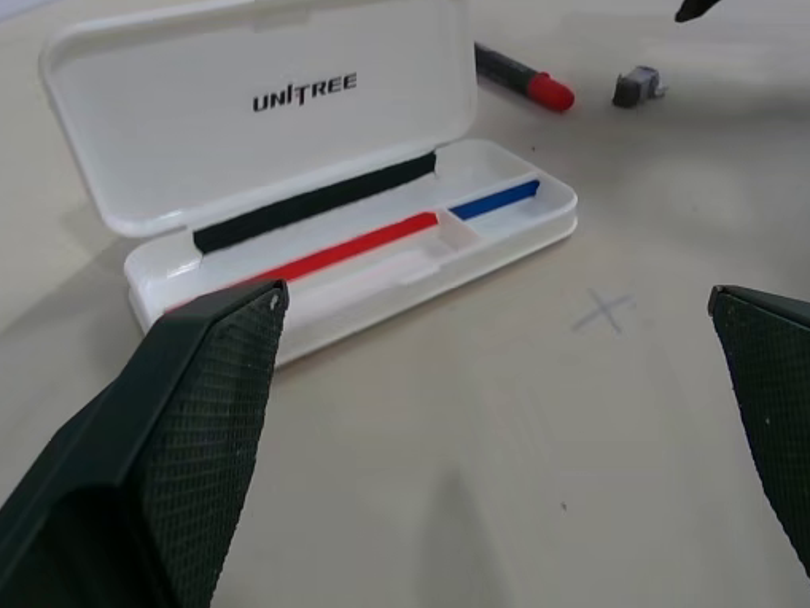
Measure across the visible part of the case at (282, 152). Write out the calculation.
True size ~ 17.6 cm
Edge pixels: (107, 222), (474, 76)
Size in pixels = sqrt((474 - 107)**2 + (222 - 76)**2) = 395 px
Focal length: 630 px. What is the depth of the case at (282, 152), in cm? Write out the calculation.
Distance from the camera = focal length * true size / size in pixels = 630 * 17.6 / 395 = 28.1 cm
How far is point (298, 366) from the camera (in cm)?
22.8
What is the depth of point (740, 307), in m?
0.10
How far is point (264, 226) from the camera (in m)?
0.29
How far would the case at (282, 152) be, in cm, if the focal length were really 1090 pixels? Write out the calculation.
Distance from the camera = focal length * true size / size in pixels = 1090 * 17.6 / 395 = 48.6 cm
